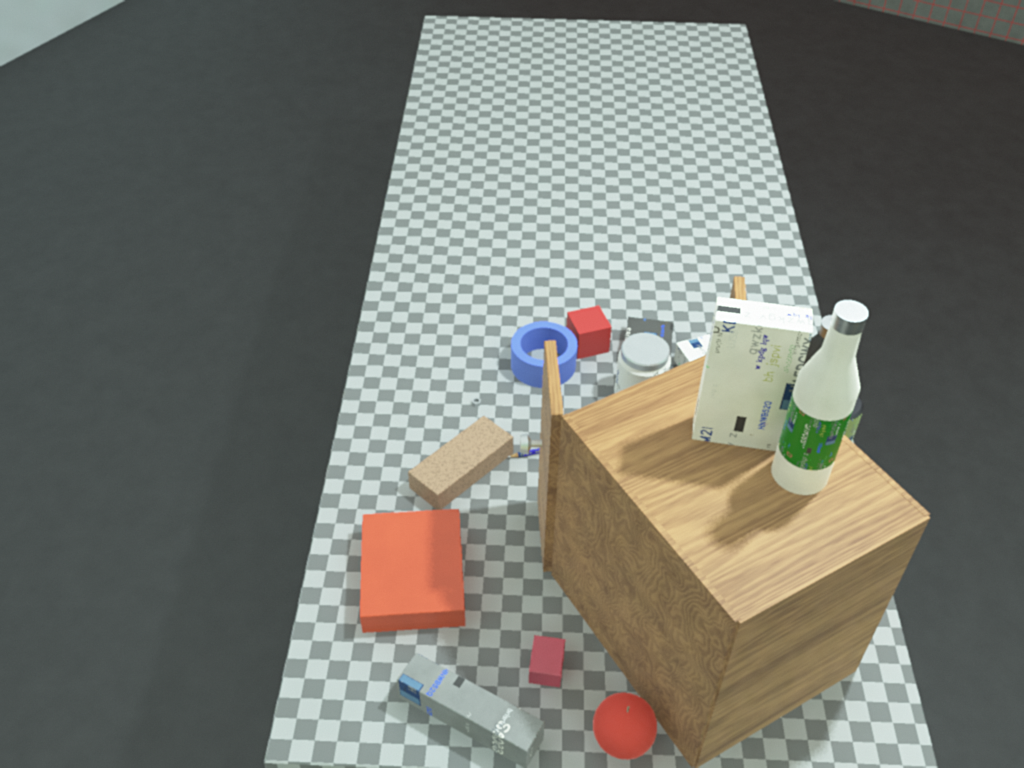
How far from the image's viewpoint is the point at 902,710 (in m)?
1.259

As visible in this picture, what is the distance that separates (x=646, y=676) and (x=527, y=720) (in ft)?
0.494

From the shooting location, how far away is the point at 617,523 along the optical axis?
1.142 metres

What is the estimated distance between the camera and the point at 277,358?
2.663 m

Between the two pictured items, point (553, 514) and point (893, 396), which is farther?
point (893, 396)

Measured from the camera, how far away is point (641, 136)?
2167 mm

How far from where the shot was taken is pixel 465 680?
48.47 inches

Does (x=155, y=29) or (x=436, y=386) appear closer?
(x=436, y=386)

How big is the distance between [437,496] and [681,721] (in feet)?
1.495

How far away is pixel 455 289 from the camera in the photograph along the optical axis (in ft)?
5.940

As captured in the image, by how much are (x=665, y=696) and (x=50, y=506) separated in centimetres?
165.1

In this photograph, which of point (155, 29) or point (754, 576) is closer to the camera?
point (754, 576)

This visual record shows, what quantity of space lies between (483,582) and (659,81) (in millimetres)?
1388

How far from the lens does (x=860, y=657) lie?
1267mm

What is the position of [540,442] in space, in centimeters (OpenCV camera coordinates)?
(3.7, 7.6, 134.6)

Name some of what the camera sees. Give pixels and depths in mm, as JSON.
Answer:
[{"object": "block", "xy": [590, 331], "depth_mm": 1654}]

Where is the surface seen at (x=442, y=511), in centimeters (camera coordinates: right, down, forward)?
(-9.5, 17.4, 141.7)

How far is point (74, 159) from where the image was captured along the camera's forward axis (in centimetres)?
329.9
